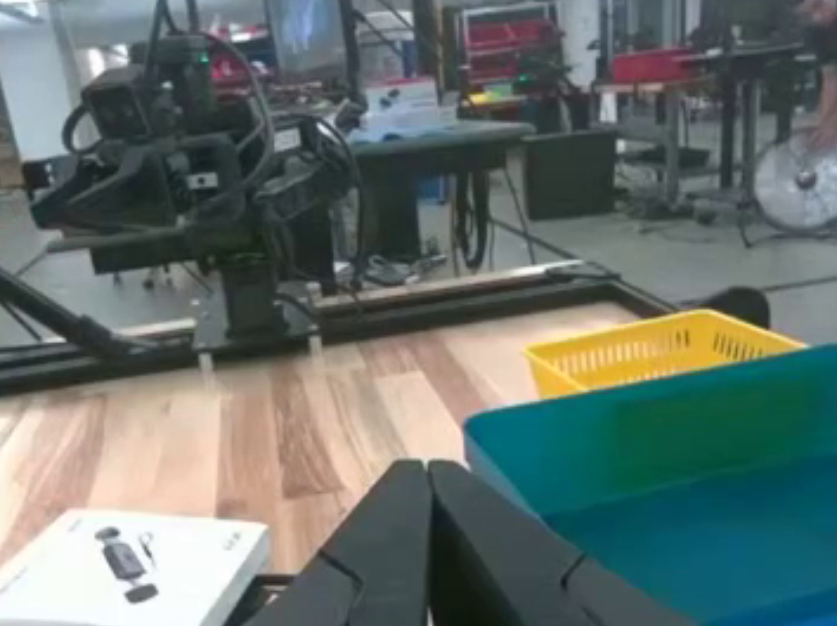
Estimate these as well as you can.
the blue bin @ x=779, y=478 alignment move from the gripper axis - 23.6 centimetres to the right; 16.5 centimetres down
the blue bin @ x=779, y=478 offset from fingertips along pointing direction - 29.7 centimetres
